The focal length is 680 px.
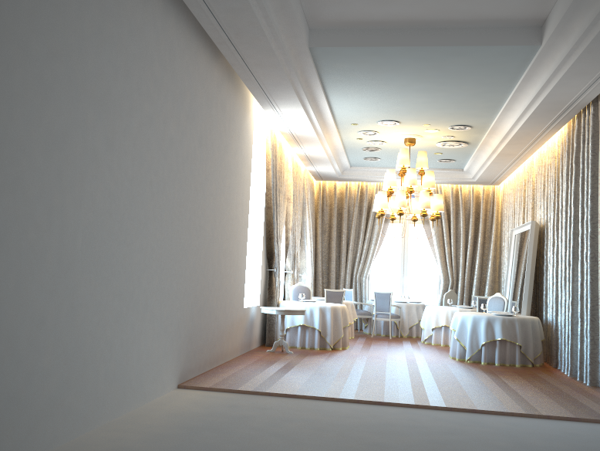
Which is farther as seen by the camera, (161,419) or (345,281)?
(345,281)

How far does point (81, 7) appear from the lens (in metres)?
5.13

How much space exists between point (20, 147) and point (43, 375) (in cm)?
163

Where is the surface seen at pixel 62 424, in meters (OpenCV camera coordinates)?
(-1.79, 1.50, 5.14)

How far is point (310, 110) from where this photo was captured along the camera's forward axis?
1144 centimetres

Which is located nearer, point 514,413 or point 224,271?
point 514,413

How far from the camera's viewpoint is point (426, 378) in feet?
32.2

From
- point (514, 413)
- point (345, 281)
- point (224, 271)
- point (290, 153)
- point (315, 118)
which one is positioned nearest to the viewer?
point (514, 413)

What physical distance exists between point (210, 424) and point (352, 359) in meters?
5.71

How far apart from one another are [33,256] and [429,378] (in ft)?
21.7

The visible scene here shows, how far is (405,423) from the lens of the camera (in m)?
6.73

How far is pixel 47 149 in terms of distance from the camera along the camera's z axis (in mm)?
4716

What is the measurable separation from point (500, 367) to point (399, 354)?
1.99 meters

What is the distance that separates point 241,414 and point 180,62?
151 inches

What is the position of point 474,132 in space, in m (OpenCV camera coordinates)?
(3.42, -1.82, 13.50)

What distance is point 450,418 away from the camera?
7.14 metres

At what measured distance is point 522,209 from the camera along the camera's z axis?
1541 cm

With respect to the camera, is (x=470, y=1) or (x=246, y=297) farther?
(x=246, y=297)

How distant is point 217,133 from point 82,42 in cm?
417

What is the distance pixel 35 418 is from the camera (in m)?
4.74

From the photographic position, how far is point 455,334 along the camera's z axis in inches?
491

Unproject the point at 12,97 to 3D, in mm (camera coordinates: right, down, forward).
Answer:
(-1824, -810, 4250)

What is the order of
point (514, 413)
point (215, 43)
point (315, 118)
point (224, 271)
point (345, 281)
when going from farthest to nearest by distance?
point (345, 281) → point (315, 118) → point (224, 271) → point (215, 43) → point (514, 413)
